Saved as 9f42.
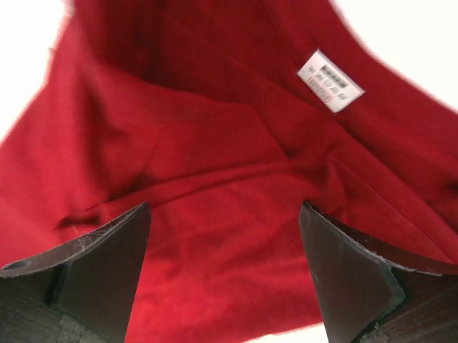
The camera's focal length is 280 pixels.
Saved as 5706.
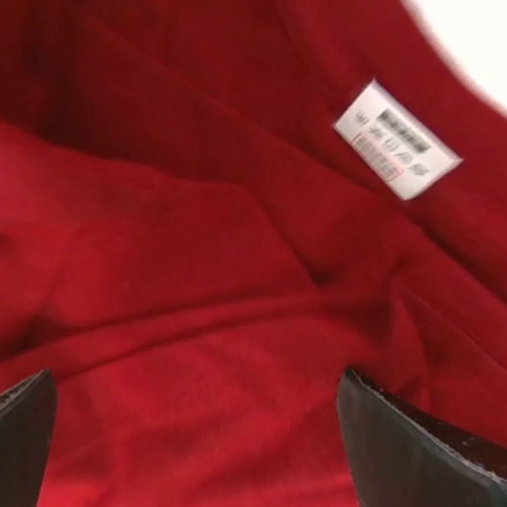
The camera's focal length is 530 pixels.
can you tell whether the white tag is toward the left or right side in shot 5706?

right

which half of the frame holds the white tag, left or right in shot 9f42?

right

